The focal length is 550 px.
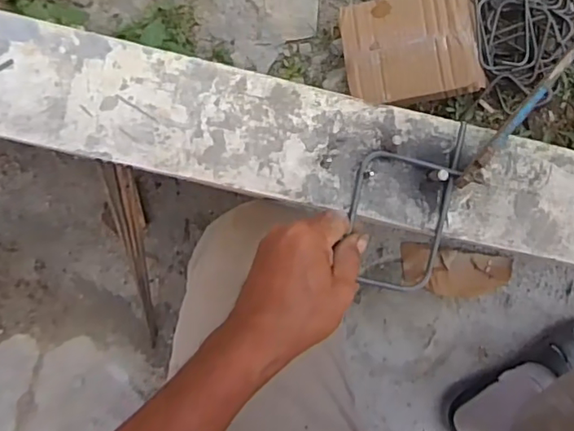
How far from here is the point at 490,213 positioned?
0.449 meters

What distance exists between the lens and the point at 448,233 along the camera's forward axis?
452mm

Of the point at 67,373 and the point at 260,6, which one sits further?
the point at 67,373

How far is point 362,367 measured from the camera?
845 millimetres

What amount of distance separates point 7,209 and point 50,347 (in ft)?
0.643

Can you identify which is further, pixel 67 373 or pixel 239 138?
pixel 67 373

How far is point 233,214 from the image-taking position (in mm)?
671

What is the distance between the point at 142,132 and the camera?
1.519 feet

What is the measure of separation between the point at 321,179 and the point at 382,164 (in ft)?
0.171

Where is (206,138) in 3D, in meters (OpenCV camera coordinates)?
(-0.060, -0.065, 0.461)

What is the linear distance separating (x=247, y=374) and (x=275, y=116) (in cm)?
19.7

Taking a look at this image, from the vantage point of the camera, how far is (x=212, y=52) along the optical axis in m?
0.767

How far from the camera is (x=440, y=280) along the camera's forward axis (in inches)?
32.45

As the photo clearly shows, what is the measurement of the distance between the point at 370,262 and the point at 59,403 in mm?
458

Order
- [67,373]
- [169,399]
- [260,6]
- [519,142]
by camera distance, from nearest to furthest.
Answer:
[169,399], [519,142], [260,6], [67,373]

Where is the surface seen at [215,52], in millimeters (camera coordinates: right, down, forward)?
(-92, -227, 765)

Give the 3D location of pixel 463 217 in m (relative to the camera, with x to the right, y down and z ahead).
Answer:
(0.152, 0.001, 0.450)

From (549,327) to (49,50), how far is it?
773 mm

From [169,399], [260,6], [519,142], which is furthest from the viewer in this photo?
[260,6]

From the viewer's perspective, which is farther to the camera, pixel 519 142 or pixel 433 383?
pixel 433 383

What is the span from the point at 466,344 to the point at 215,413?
0.557 meters

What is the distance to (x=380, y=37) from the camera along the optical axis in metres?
0.677

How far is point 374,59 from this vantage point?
26.79 inches
